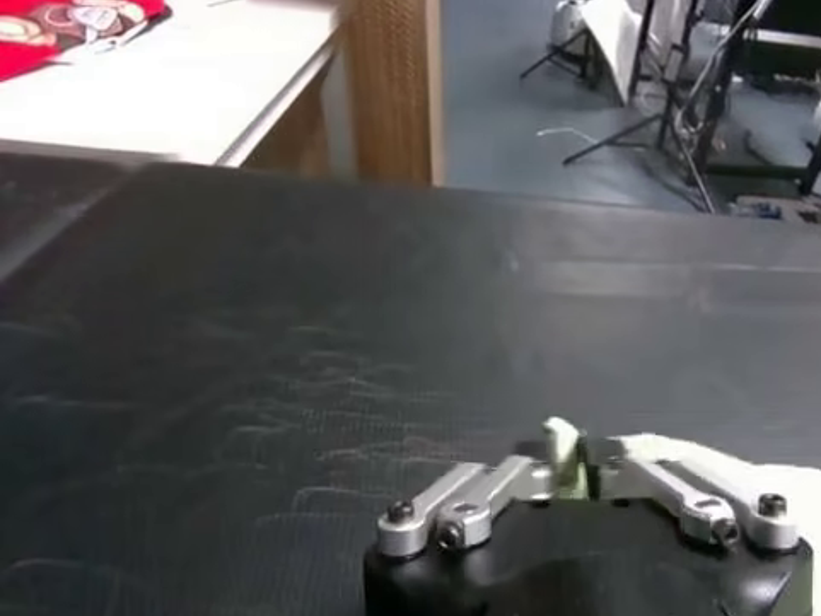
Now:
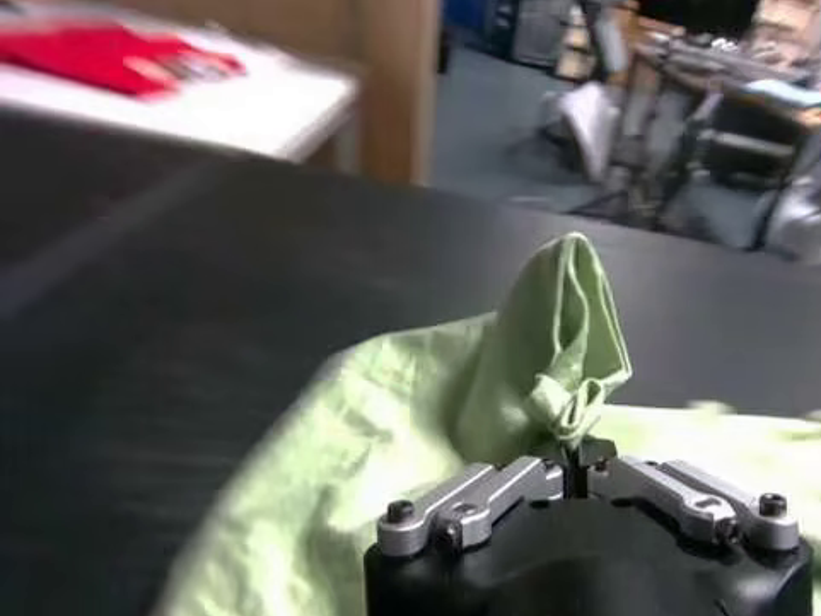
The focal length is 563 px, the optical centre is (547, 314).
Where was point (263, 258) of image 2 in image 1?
[172, 417]
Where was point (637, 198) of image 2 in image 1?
[678, 121]
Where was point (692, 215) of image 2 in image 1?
[736, 133]
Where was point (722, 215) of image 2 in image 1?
[769, 129]
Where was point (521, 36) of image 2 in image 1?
out of view
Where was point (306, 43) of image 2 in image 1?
out of view
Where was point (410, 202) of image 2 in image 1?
[440, 221]
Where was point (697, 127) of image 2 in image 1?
[752, 28]
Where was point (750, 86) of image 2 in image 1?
out of view
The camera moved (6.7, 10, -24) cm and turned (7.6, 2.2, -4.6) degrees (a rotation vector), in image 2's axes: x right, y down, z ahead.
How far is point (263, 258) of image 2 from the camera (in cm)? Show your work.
Match in image 1: (172, 417)
Lens distortion: small
With the camera's turn undone = (172, 417) rotated by (-7.6, -2.2, 4.6) degrees = (117, 467)
Parallax in y = 467 - 258 = 209 px
Pixels from centre = 467 - 314 = 153 px
Depth = (focal length · move down - pixels from centre · move ahead) / parallax = (563 · 10 - 153 · (-24)) / 209 = (5630 - (-3672)) / 209 = 9302 / 209 = 44.5 cm
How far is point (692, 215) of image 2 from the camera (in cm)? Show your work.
Match in image 1: (736, 133)
Lens distortion: small
With the camera's turn undone = (736, 133) rotated by (-7.6, -2.2, 4.6) degrees = (717, 228)
Parallax in x = 717 - 692 = 25 px
Pixels from centre = 717 - 547 = 170 px
Depth = (focal length · move right - pixels from centre · move ahead) / parallax = (563 · 6.7 - 170 · (-24)) / 25 = (3772.1 - (-4080)) / 25 = 7852.1 / 25 = 314.1 cm
